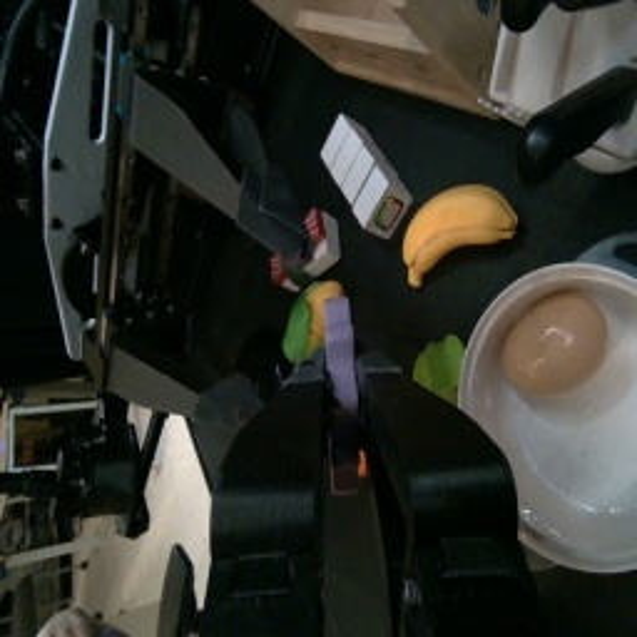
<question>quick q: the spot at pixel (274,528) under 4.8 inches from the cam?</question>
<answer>Yes.</answer>
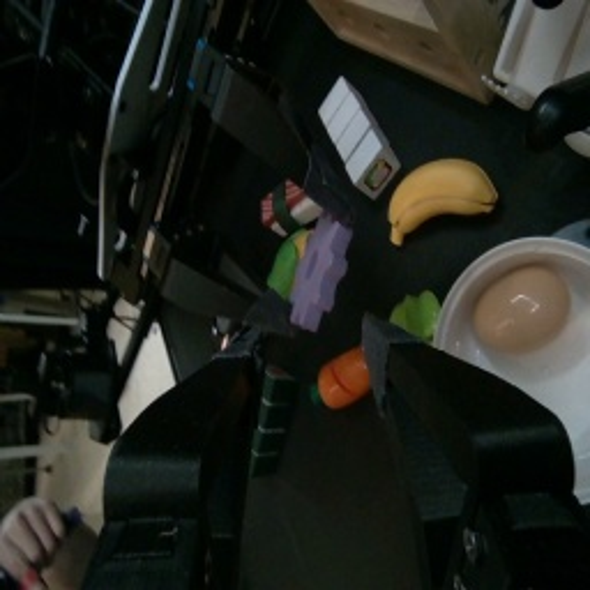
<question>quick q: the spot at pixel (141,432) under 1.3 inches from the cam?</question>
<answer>No.</answer>
